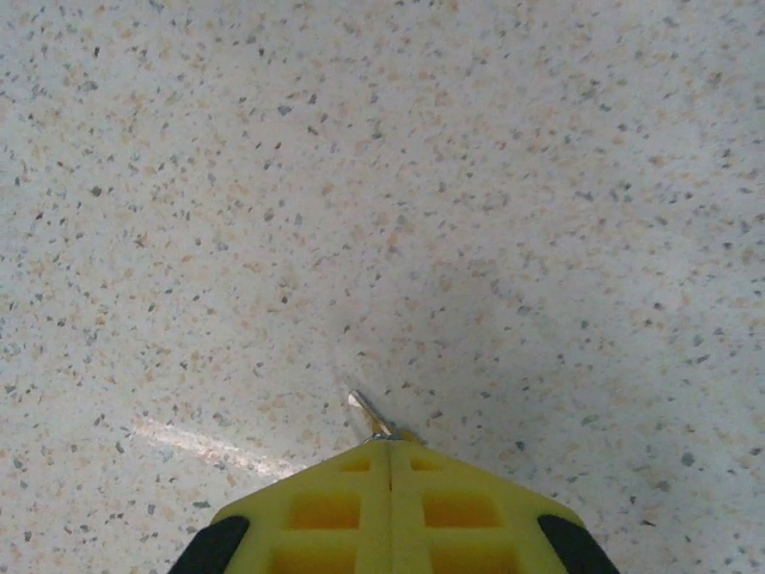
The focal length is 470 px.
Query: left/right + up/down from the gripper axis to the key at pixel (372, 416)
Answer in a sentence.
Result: Aligning the claw with the key at pixel (372, 416) in the gripper's own frame takes 0.5 centimetres left and 2.5 centimetres down.
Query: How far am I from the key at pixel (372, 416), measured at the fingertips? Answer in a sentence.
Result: The Euclidean distance from the gripper fingertips to the key at pixel (372, 416) is 5.1 centimetres.
